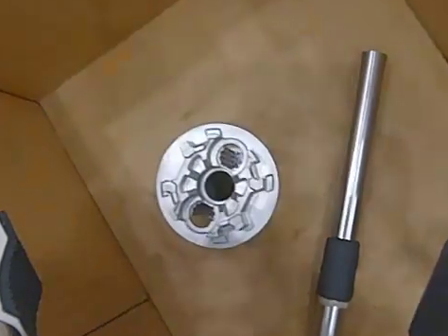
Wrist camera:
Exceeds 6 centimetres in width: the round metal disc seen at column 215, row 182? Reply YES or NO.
YES.
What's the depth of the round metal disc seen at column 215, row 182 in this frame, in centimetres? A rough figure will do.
27 centimetres.
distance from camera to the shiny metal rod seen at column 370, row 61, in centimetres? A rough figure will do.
26 centimetres.
